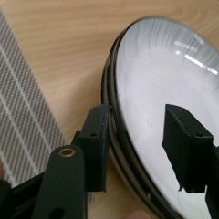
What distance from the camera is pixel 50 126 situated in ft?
0.44

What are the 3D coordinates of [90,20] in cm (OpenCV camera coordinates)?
(-1.8, -8.7, 19.4)

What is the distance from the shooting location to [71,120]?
0.14 metres

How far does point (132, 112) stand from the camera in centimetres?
14.9

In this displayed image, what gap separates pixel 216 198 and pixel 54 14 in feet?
0.59

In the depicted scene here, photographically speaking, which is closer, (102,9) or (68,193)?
(68,193)

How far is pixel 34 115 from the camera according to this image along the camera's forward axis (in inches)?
5.17

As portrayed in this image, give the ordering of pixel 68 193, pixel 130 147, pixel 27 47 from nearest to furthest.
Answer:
pixel 68 193 < pixel 130 147 < pixel 27 47

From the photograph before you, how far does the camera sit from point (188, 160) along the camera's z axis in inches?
2.78

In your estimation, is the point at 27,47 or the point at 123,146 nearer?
the point at 123,146

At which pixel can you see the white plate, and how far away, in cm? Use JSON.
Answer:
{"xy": [172, 77], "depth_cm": 19.5}

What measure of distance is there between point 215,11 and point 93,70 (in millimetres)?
365

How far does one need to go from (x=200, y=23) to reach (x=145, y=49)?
8.57 inches

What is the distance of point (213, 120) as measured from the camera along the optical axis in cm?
20.3

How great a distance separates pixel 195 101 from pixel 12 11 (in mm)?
184

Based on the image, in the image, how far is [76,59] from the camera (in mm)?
166

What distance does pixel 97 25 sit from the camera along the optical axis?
196 mm

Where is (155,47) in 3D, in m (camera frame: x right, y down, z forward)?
(0.044, -0.059, 0.185)
